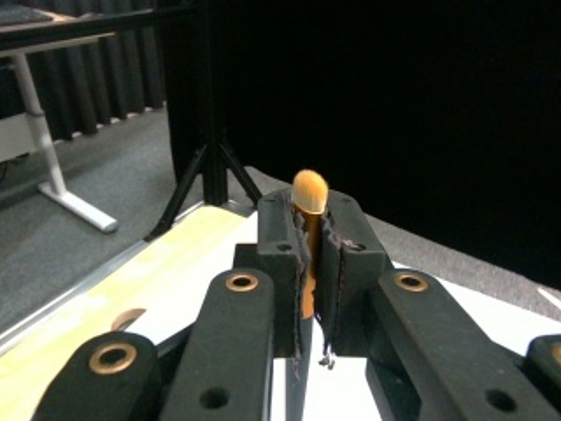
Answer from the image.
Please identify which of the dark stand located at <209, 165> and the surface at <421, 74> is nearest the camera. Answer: surface at <421, 74>
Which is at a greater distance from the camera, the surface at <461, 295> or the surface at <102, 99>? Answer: surface at <102, 99>
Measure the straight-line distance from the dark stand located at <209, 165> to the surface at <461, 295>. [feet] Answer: 3.9
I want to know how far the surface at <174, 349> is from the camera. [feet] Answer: 0.2
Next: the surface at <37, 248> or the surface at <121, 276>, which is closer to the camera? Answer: surface at <121, 276>
